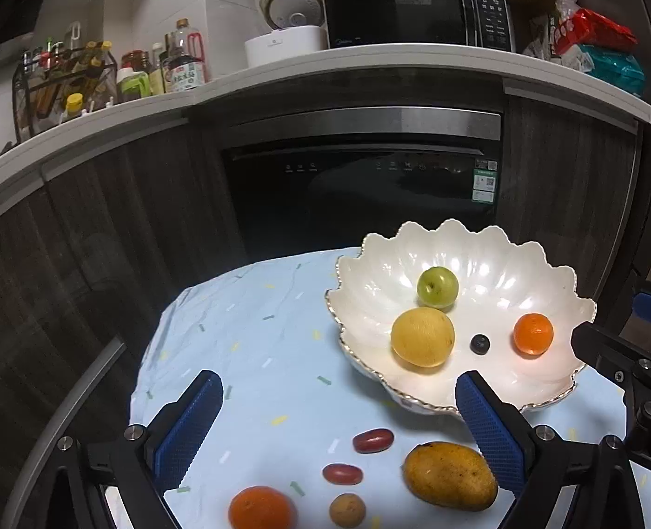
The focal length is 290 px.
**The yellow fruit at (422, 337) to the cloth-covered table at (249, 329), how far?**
20.5 cm.

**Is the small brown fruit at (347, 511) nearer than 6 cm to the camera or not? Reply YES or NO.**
NO.

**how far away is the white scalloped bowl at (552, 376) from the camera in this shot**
18.4 cm.

